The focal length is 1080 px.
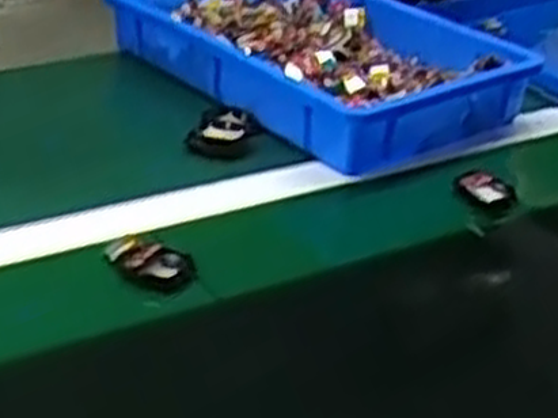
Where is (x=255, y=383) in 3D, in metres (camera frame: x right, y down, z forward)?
(-0.029, 0.215, 1.341)

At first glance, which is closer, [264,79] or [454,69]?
[264,79]

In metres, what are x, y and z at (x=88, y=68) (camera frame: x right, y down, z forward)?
(-0.188, -0.139, 1.071)

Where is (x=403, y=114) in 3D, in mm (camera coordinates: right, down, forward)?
(100, -75, 867)

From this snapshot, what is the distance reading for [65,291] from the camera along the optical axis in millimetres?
718

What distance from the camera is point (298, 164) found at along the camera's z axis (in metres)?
0.88

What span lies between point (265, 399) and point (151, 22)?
1.754ft

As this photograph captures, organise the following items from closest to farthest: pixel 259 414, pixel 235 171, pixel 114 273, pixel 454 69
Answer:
1. pixel 114 273
2. pixel 235 171
3. pixel 454 69
4. pixel 259 414

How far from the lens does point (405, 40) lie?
106.1 centimetres

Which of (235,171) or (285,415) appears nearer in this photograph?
(235,171)

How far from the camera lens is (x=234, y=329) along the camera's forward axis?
1.34 m

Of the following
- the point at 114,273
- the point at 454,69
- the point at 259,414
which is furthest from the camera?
the point at 259,414

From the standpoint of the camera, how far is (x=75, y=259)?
0.73 m

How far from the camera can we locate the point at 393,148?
0.88 meters

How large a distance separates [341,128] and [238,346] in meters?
0.54

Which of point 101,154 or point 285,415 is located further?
point 285,415

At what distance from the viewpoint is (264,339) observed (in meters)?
1.35

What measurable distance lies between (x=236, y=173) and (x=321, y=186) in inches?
2.77

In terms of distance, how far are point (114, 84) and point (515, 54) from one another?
14.99 inches

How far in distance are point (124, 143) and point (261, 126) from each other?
0.12 m

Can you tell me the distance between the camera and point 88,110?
100.9 cm

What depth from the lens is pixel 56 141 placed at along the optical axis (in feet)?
2.96

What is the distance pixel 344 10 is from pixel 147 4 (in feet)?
0.70
